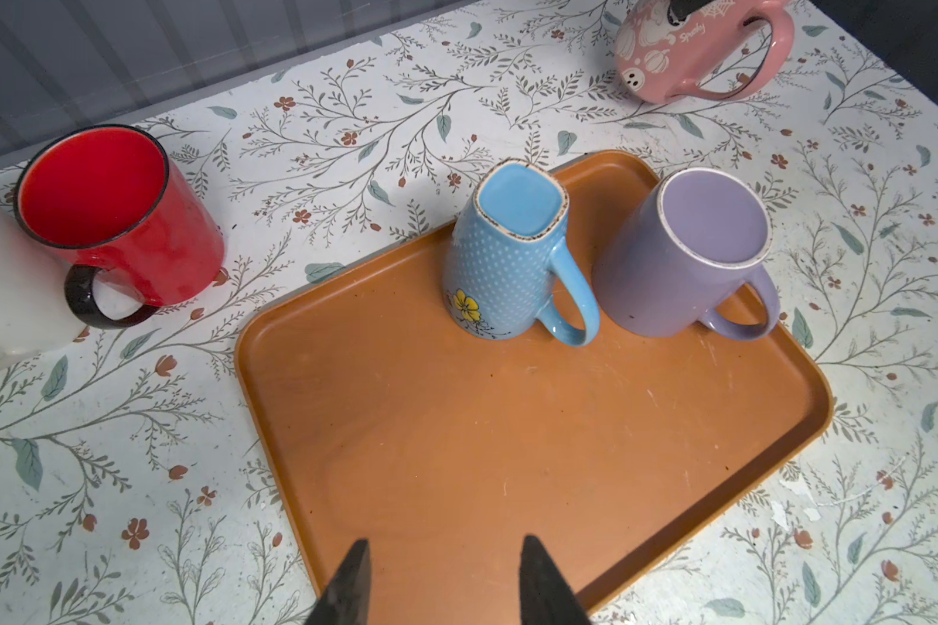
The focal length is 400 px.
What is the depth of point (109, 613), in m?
0.239
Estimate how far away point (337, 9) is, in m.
0.418
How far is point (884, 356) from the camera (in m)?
0.317
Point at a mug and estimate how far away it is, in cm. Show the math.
Position in the image: (691, 49)
Edges: (615, 43), (792, 43)
Apparent size = 792 − 615 = 177 px
Actual size ≈ 13.1 cm
Depth = focal length × actual size / apparent size = 400 × 13.1 / 177 = 29.6 cm
